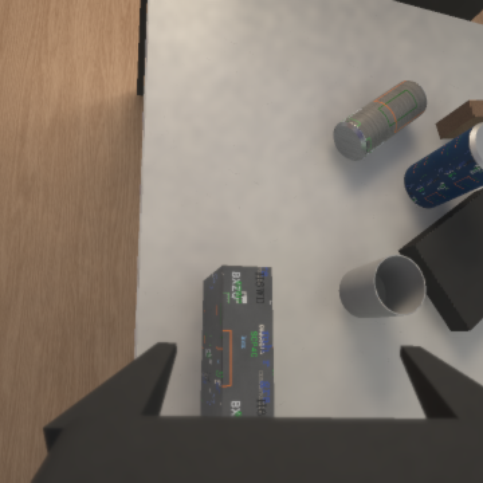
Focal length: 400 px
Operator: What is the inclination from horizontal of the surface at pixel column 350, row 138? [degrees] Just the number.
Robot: 89
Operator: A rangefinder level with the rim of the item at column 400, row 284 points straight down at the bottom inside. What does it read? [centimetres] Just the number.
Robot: 6.8
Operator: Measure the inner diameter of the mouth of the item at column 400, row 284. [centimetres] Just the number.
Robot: 6.1
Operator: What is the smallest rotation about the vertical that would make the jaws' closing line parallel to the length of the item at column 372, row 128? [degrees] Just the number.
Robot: 40
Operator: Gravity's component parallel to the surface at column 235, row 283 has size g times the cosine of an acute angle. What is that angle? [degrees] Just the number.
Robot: 90
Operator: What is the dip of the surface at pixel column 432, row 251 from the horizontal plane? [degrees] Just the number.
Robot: 0
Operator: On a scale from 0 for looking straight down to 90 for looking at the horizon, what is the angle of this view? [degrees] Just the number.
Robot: 20
